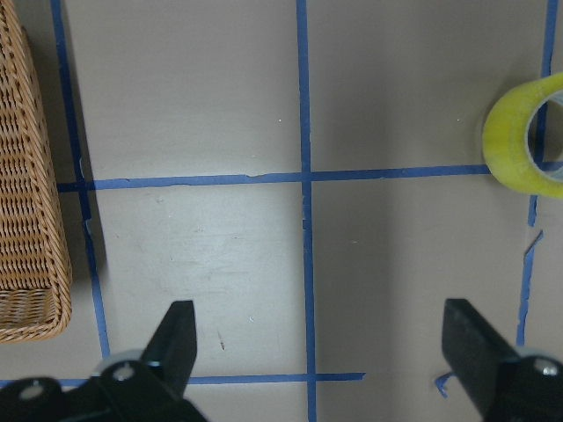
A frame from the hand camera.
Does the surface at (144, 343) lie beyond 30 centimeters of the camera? Yes
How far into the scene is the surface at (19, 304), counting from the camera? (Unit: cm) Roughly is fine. About 43 centimeters.
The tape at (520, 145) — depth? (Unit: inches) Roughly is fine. It's 14 inches away.
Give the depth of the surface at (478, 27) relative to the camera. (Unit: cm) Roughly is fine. About 39 centimeters.
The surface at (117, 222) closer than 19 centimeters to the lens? No
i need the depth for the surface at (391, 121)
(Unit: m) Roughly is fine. The camera is 0.41 meters from the surface at (391, 121).
